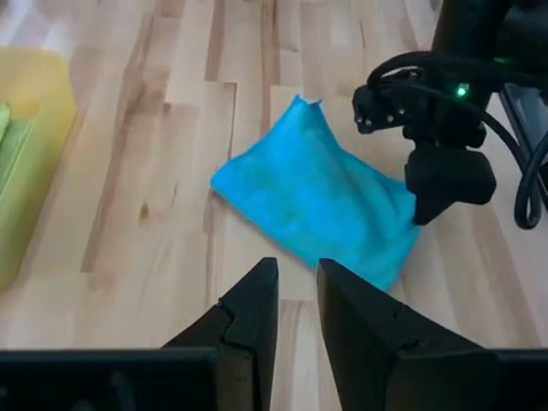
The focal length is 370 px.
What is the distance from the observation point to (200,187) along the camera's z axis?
39.7 centimetres

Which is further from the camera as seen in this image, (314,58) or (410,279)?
(314,58)

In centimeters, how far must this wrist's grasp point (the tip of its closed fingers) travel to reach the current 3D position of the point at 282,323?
23.9

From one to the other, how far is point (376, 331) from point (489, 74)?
0.908ft

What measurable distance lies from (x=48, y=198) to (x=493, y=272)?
463 millimetres

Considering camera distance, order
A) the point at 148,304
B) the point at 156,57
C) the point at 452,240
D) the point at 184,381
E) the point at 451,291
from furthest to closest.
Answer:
the point at 156,57 → the point at 452,240 → the point at 451,291 → the point at 148,304 → the point at 184,381

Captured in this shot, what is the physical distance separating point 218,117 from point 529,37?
1.026ft

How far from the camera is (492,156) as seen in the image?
458 millimetres

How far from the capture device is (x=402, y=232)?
372 millimetres

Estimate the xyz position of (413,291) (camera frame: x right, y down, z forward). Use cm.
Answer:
(13.5, 8.4, 36.0)

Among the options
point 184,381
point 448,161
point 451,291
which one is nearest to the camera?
point 184,381

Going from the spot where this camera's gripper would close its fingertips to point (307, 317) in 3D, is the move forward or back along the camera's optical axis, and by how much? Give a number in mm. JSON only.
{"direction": "forward", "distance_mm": 228}

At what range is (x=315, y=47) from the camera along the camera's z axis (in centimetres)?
53.4

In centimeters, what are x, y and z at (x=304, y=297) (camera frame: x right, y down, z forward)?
(2.8, 8.6, 34.7)

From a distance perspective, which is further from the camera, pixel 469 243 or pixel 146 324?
pixel 469 243

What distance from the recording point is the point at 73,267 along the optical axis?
33.9 cm

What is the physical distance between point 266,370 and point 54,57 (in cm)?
44.0

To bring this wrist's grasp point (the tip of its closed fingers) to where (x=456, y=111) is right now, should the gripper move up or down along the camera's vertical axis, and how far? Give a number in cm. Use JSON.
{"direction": "up", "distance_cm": 9.8}

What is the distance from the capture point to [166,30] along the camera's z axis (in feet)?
1.717

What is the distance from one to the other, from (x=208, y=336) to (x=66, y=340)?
0.311 m

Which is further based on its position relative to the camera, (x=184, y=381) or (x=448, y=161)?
(x=448, y=161)

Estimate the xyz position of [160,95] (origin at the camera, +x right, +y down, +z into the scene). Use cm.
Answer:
(-14.3, -13.8, 46.0)

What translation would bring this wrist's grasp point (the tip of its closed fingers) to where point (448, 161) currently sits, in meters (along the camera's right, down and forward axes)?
(0.132, -0.055, 0.189)

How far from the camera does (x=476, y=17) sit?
0.267m

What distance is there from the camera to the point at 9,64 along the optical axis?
1.309 feet

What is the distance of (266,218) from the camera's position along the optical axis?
371mm

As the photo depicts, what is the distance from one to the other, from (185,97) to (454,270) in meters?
0.366
